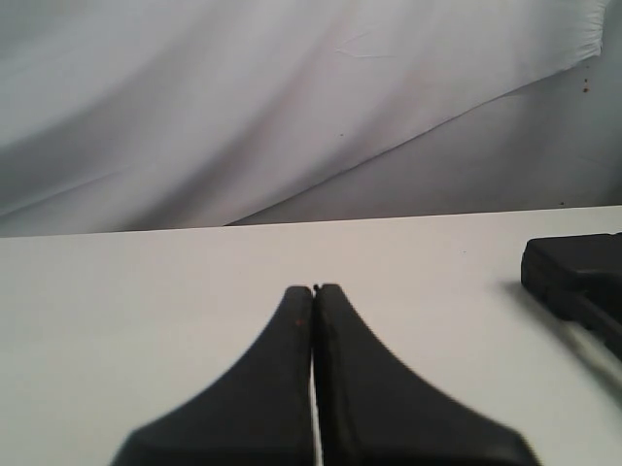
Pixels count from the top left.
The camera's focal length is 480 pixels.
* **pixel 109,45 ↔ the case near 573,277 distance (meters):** 0.785
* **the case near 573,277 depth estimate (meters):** 0.466
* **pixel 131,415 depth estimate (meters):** 0.383
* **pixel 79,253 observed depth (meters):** 0.650
